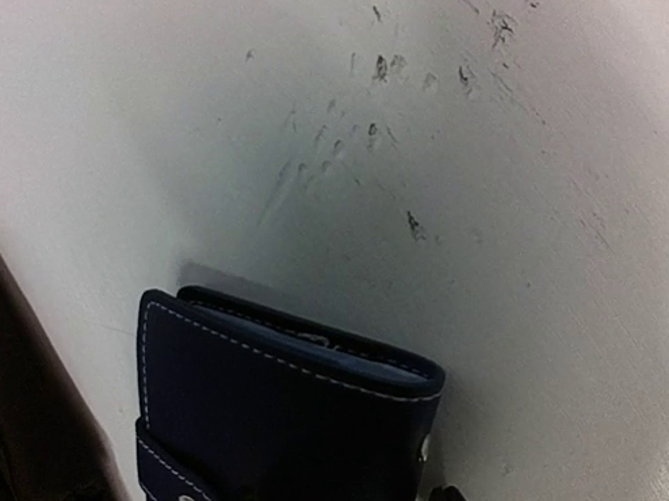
So how far away from us is the pouch at [289, 420] in this picture? A rough figure will do. 9 cm
From the camera's point of view, which is nearer: the surface at [218, 157] or the surface at [500, 83]? The surface at [500, 83]
Tell me the distance from the viewpoint to the surface at [343, 35]. A rough figure will do. 10 cm
For this image, determine the depth of the surface at [127, 98]. A rough figure will do. 14 cm
Which is further into the scene, the surface at [91, 396] or the surface at [281, 18]? The surface at [91, 396]
At what distance from the camera does the surface at [332, 175] appear? A rough figure will do. 10 cm
